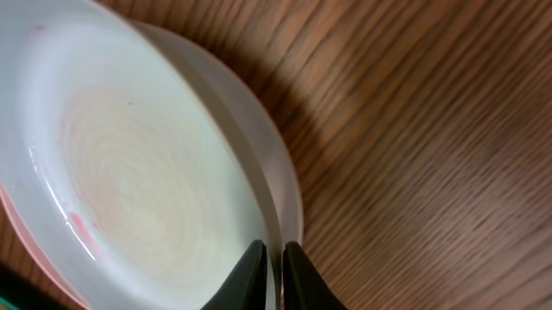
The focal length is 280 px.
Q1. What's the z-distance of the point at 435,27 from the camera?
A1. approx. 11.6 centimeters

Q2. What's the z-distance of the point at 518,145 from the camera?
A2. approx. 12.1 centimeters

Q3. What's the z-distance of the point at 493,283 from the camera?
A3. approx. 14.1 centimeters

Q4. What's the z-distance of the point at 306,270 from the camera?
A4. approx. 7.0 centimeters

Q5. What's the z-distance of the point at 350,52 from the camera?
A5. approx. 12.6 centimeters

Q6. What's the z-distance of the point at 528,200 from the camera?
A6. approx. 12.6 centimeters

